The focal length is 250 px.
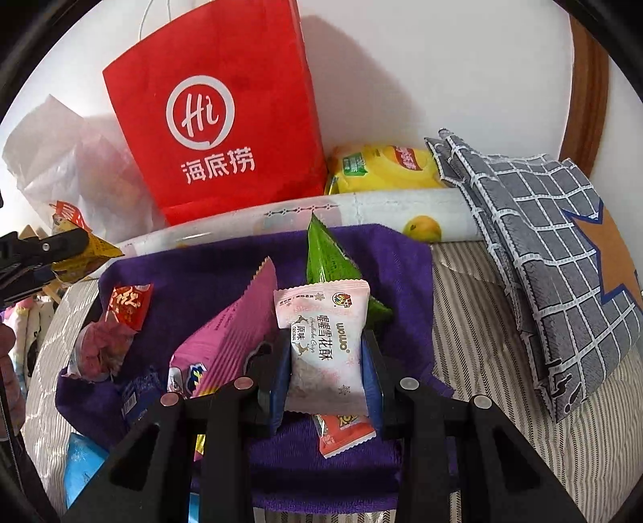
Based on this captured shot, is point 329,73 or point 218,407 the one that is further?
point 329,73

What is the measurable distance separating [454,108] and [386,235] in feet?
0.828

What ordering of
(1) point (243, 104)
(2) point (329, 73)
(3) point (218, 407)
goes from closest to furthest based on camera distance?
1. (3) point (218, 407)
2. (1) point (243, 104)
3. (2) point (329, 73)

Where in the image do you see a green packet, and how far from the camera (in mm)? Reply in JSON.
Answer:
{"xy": [326, 257], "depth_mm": 162}

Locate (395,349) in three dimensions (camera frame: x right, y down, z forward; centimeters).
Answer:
(4.2, 4.6, 14.4)

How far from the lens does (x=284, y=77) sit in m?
0.162

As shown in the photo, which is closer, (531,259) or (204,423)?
(204,423)

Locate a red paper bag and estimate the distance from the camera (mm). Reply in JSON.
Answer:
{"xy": [217, 112], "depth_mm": 187}

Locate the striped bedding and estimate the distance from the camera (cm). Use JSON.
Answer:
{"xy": [462, 321], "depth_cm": 17.7}

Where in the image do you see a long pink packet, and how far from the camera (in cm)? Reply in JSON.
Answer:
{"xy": [233, 334], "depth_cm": 10.7}

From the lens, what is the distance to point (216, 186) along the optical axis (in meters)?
0.251

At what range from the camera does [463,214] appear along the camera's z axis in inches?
8.47

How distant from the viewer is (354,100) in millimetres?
271

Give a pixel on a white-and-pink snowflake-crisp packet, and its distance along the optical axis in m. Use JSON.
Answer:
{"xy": [321, 313], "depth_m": 0.117}

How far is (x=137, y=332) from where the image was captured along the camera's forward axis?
193mm

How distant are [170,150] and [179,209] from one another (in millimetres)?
85

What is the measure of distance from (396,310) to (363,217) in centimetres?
9.7

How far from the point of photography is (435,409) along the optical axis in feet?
0.207

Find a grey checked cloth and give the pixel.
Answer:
[542,261]

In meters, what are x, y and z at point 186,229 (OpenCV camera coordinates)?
(-0.152, -0.049, 0.236)

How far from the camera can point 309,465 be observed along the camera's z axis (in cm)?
11.7

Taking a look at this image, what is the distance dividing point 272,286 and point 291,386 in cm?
5.4

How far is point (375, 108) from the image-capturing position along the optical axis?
278 mm
